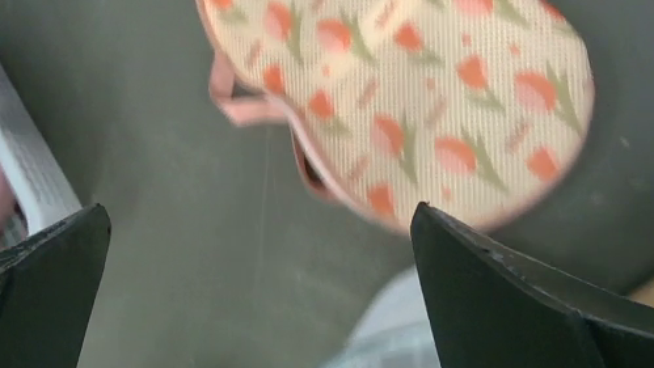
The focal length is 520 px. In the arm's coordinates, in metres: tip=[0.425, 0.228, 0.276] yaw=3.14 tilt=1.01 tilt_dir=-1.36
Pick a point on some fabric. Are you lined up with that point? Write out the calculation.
Fabric: at (425, 76)
Where the gripper would land if it went straight down: (361, 206)
Gap right in the picture: about 0.044 m
Gap up in the picture: about 0.090 m
Picture right, in the arm's axes = (cos(yaw), sin(yaw)) = (cos(3.14), sin(3.14)) = (-1.000, 0.002)
Picture up, in the arm's axes = (-sin(yaw), cos(yaw)) = (-0.002, -1.000)
Move = gap right * picture right + gap up * picture up = 0.044 * (-1.000, 0.002) + 0.090 * (-0.002, -1.000) = (-0.044, -0.090) m
Goal = tip + move = (0.425, 0.228) + (-0.044, -0.090) = (0.381, 0.138) m
Distance to move = sqrt((-0.044)^2 + (-0.090)^2) = 0.100 m
Lined up (within 0.02 m)? 0.100 >= 0.02, so no
